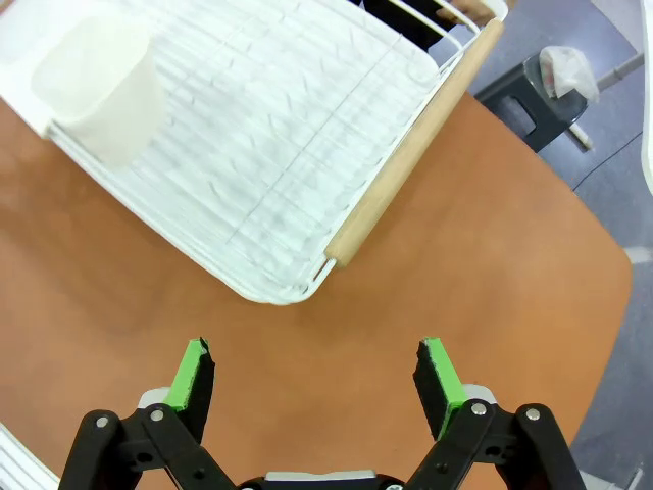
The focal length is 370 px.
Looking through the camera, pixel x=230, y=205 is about 0.312 m away.
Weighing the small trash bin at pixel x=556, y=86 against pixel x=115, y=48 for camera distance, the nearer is pixel x=115, y=48.
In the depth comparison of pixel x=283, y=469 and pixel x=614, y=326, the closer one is pixel x=283, y=469.
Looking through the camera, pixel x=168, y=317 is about 0.294 m away.
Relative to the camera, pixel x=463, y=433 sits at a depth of 0.084 m.
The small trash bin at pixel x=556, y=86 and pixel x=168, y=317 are 1.216 m apart.
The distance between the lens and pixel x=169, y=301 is 0.296 m.
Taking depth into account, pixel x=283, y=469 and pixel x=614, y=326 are 0.430 m apart.
